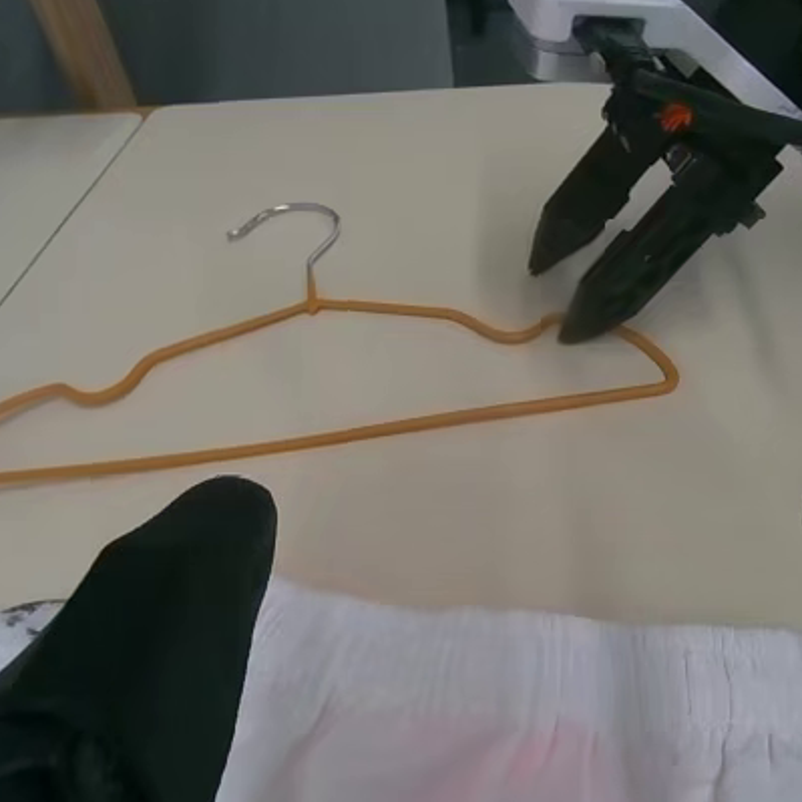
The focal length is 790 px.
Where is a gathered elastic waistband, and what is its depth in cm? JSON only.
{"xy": [523, 666], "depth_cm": 19.9}
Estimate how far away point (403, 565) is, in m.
0.24
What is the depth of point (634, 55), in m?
0.23
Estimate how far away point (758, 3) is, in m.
0.24
